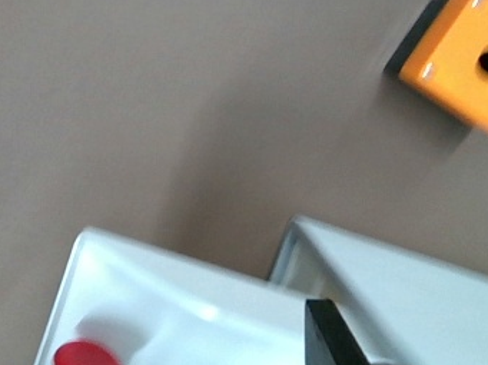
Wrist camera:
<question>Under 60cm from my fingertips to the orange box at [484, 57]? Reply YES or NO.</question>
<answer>YES.</answer>
